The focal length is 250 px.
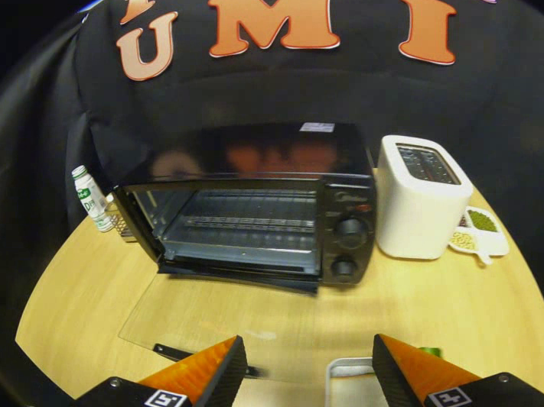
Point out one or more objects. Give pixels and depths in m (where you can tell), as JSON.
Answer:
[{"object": "toaster oven", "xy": [254, 214]}, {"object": "table", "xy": [460, 314], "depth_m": 0.250}, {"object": "tray", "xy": [350, 405], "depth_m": 0.178}]

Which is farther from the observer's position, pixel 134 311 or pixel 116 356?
pixel 134 311

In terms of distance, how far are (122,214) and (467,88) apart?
81.6cm

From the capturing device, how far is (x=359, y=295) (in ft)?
1.024

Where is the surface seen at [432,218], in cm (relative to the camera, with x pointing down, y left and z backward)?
(1.7, -21.9, -29.4)

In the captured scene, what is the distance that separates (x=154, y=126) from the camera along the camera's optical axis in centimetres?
79.3

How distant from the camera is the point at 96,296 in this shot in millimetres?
357

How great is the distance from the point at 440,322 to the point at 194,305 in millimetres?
359

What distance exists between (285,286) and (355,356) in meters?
0.142

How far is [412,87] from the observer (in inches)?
19.91

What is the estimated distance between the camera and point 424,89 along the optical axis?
1.632 feet

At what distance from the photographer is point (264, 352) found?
0.259 metres

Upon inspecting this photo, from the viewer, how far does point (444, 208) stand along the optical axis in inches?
10.92

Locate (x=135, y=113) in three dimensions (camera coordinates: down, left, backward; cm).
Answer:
(-39.9, 50.9, -77.4)

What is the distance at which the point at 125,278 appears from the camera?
390 mm

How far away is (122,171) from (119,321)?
863 millimetres

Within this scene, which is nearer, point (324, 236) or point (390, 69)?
point (324, 236)
